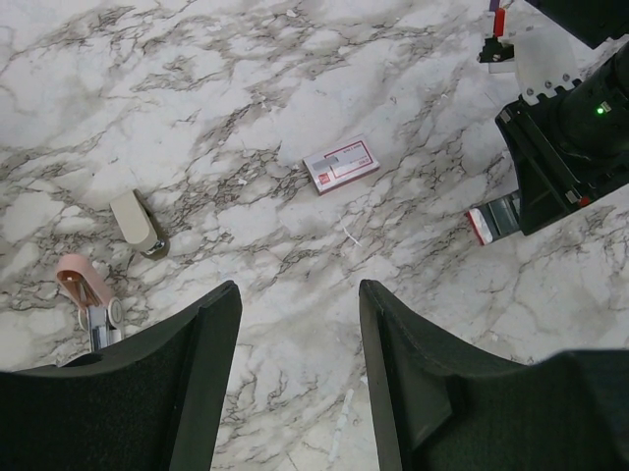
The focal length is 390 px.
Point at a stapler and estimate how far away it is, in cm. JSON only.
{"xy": [101, 311], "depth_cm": 32.6}
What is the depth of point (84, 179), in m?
0.370
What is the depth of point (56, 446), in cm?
4.8
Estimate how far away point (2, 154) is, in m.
0.369
